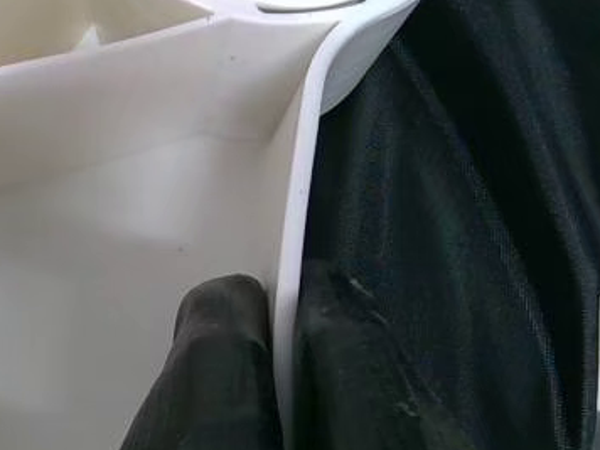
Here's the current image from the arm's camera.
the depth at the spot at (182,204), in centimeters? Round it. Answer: 13
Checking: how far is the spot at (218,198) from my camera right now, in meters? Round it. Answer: 0.13
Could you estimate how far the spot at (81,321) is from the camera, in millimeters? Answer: 124
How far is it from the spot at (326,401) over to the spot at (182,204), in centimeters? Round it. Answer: 7
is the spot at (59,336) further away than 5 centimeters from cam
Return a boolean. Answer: true
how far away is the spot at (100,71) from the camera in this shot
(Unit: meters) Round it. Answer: 0.11
